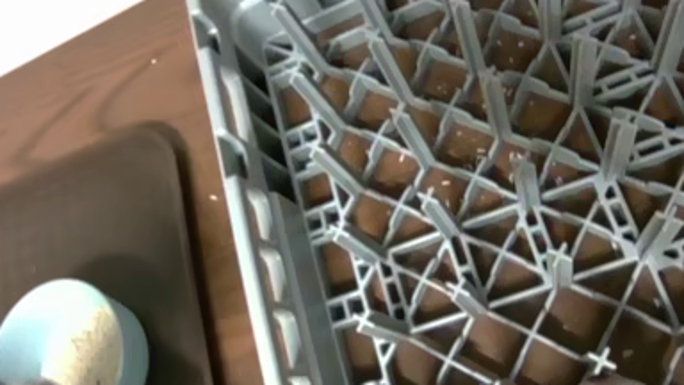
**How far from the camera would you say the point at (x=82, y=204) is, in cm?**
51 cm

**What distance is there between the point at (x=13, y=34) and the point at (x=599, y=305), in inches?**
22 in

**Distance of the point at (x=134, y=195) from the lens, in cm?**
50 cm

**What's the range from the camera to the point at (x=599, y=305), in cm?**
34 cm

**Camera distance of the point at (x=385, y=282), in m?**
0.38 m

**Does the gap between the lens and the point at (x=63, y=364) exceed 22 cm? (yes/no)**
yes

